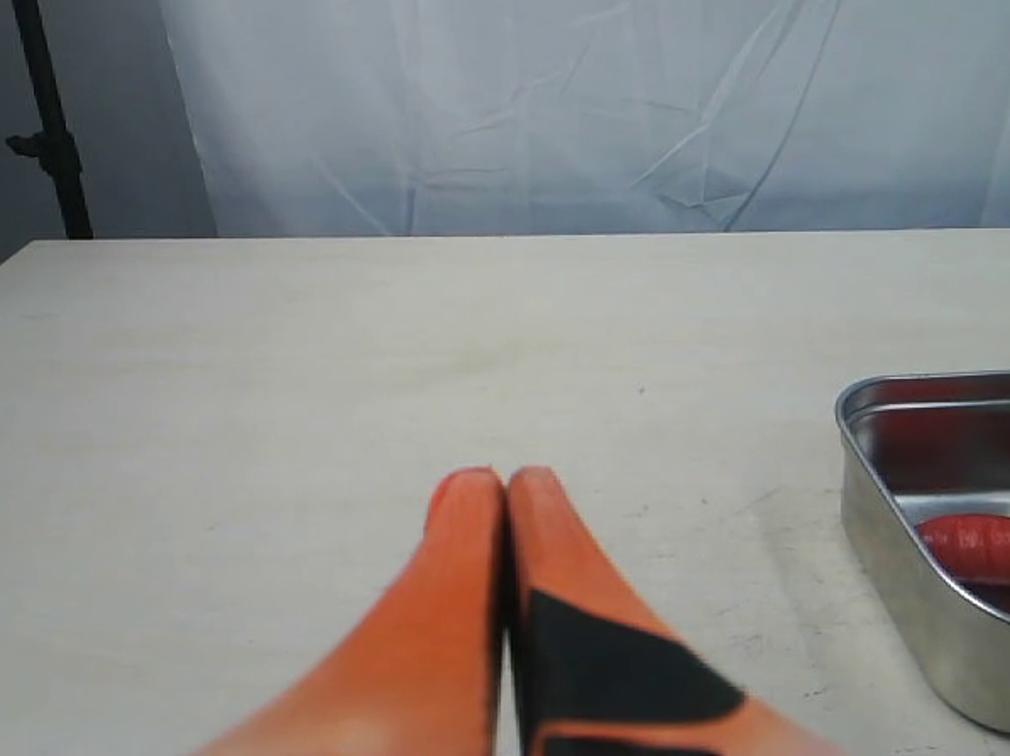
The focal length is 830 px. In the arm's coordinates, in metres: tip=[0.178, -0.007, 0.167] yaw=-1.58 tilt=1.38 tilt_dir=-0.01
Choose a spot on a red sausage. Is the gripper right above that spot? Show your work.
Red sausage: at (978, 545)
Going straight down, the gripper lands: below the picture
Gap right in the picture ~ 0.201 m
Gap up in the picture ~ 0.161 m
Picture right, in the arm's axes = (cos(yaw), sin(yaw)) = (cos(-1.58), sin(-1.58)) = (-0.009, -1.000)
Picture up, in the arm's axes = (-sin(yaw), cos(yaw)) = (1.000, -0.009)
Move = gap right * picture right + gap up * picture up = 0.201 * (-0.009, -1.000) + 0.161 * (1.000, -0.009) = (0.159, -0.202) m
Target = tip + move = (0.178, -0.007) + (0.159, -0.202) = (0.337, -0.209) m
Distance to move = sqrt(0.159**2 + (-0.202)**2) = 0.257 m
Lined up (within 0.02 m)? 0.257 >= 0.02, so no
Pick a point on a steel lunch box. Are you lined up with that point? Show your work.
Steel lunch box: at (905, 528)
Going straight down, the gripper lands: below the picture
Gap right in the picture ~ 0.144 m
Gap up in the picture ~ 0.126 m
Picture right, in the arm's axes = (cos(yaw), sin(yaw)) = (cos(-1.58), sin(-1.58)) = (-0.009, -1.000)
Picture up, in the arm's axes = (-sin(yaw), cos(yaw)) = (1.000, -0.009)
Move = gap right * picture right + gap up * picture up = 0.144 * (-0.009, -1.000) + 0.126 * (1.000, -0.009) = (0.125, -0.145) m
Target = tip + move = (0.178, -0.007) + (0.125, -0.145) = (0.303, -0.152) m
Distance to move = sqrt(0.125**2 + (-0.145)**2) = 0.191 m
Lined up (within 0.02 m)? 0.191 >= 0.02, so no
